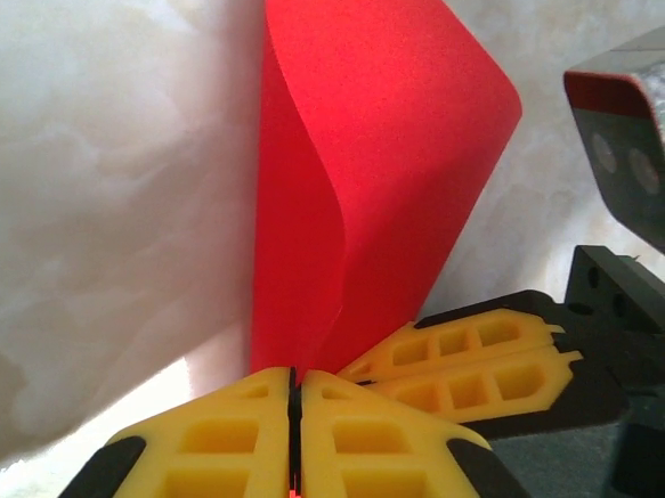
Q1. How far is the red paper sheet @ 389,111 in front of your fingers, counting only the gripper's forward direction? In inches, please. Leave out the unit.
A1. 2.2

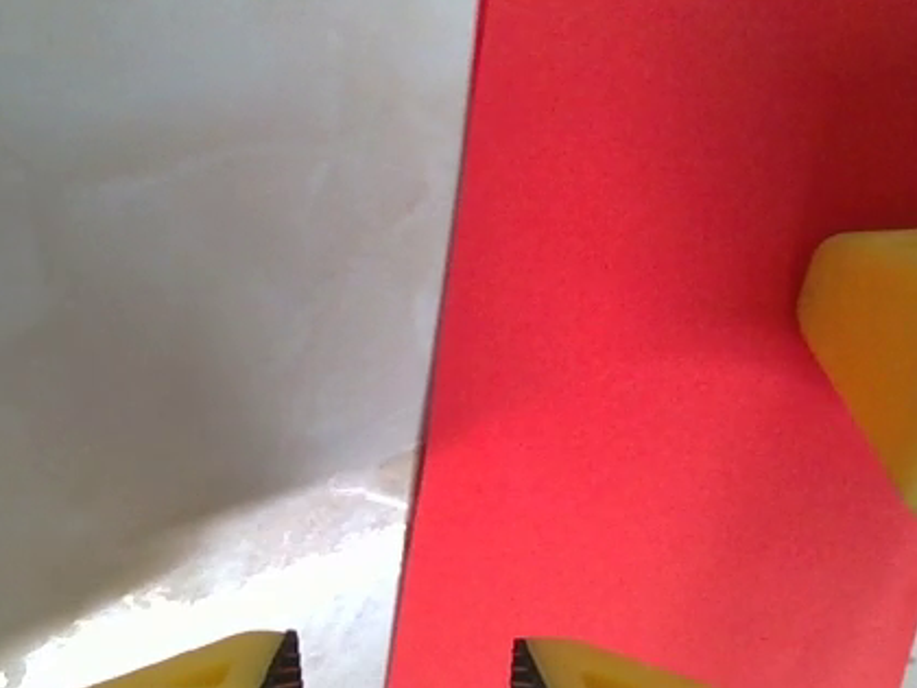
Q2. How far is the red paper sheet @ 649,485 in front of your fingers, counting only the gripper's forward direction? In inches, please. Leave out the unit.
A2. 1.9

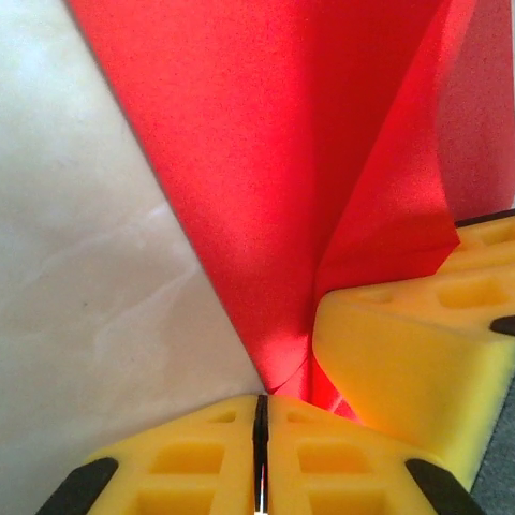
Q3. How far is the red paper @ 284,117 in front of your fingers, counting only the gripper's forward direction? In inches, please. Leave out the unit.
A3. 0.3

